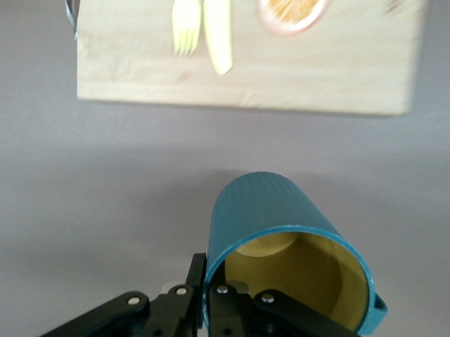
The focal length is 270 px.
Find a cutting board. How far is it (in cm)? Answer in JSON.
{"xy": [352, 63], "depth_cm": 24.7}
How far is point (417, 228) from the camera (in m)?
0.276
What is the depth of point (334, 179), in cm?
28.2
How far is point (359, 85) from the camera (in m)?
0.249
